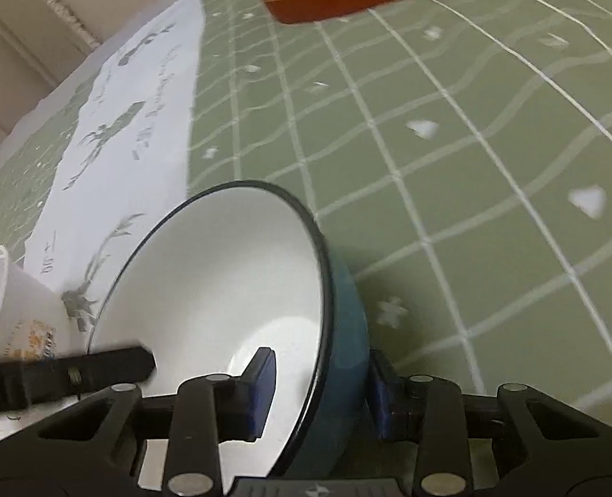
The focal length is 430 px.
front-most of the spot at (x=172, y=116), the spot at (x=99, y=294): the spot at (x=99, y=294)
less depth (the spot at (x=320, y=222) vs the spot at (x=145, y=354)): the spot at (x=145, y=354)
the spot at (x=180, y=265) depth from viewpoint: 18.1 cm
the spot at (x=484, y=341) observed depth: 15.3 cm
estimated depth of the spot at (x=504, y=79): 21.1 cm
